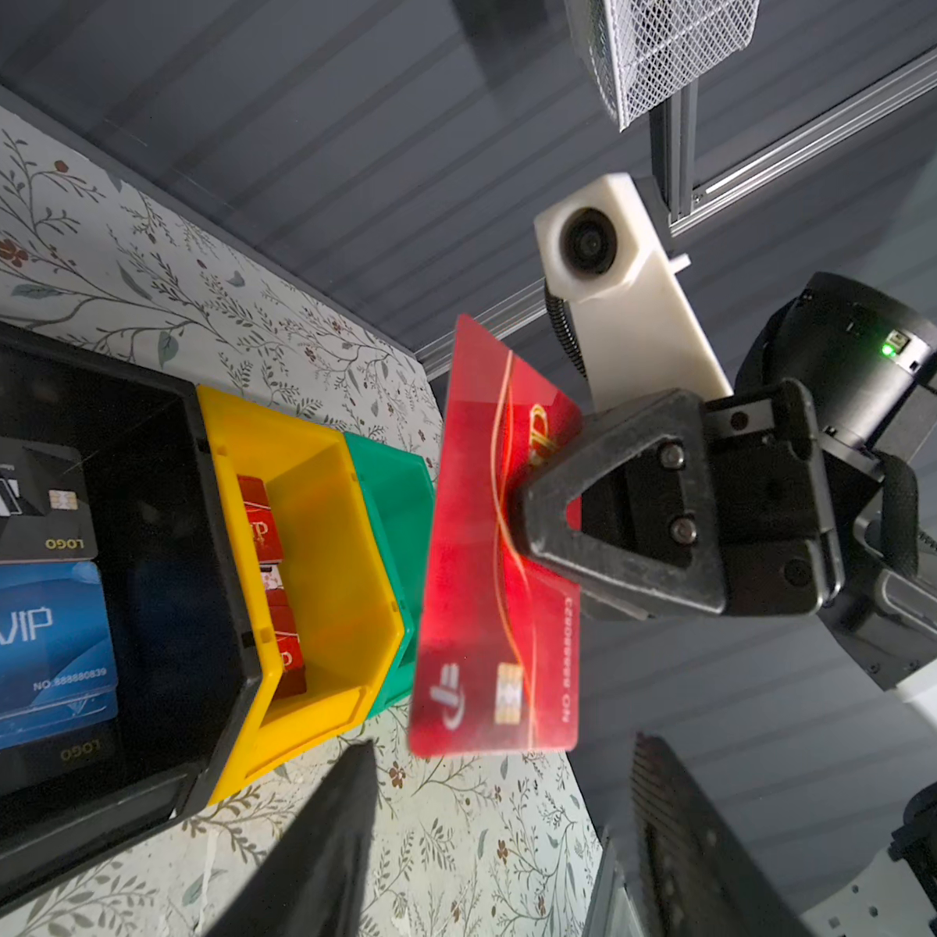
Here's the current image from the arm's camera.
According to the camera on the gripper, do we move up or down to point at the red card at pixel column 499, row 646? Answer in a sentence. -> The gripper should go up.
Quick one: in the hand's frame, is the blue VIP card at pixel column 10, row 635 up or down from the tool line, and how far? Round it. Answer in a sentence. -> It's 6 cm down.
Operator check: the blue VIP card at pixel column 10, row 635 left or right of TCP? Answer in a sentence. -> I'd say left.
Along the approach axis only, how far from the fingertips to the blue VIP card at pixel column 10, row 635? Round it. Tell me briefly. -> The blue VIP card at pixel column 10, row 635: 9 cm.
